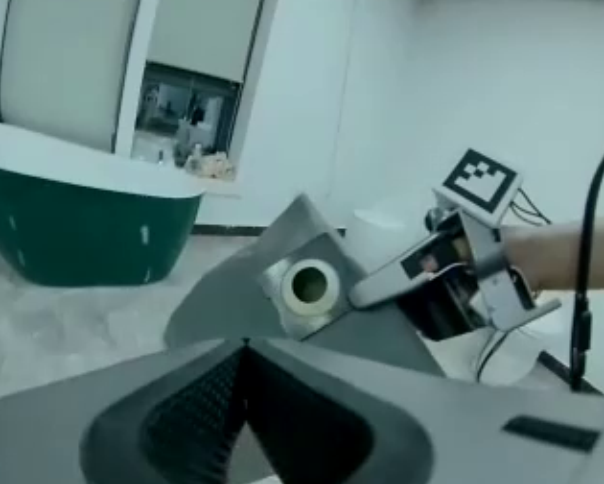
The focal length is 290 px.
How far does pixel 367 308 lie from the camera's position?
0.276 meters

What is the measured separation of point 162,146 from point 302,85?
1.120 metres

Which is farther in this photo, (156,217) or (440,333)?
(156,217)

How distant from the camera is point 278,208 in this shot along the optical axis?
2.376 metres

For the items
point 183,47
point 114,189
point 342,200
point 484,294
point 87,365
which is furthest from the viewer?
point 342,200

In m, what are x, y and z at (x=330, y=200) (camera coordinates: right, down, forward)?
(0.266, -0.371, 2.658)

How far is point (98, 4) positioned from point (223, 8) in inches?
32.17

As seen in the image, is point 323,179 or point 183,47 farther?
point 323,179

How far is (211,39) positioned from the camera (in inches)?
62.53

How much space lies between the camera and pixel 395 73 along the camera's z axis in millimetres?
2386

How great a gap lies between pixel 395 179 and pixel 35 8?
9.917ft

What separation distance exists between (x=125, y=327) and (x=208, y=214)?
1.116 meters

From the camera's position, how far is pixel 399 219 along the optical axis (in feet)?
7.732

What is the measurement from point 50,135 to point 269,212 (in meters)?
1.695

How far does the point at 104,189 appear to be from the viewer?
37.02 inches

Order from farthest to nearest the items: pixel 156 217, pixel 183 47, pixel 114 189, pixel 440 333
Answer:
pixel 183 47
pixel 156 217
pixel 114 189
pixel 440 333

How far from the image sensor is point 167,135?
5.791ft

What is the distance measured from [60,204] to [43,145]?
616mm

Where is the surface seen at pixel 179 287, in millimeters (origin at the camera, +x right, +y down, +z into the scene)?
(-637, 252, 1445)

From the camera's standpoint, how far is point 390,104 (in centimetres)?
251.0

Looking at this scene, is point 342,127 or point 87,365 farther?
point 342,127

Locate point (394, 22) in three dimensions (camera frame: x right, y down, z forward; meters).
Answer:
(0.893, -1.865, 2.134)

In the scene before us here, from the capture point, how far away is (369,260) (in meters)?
2.260
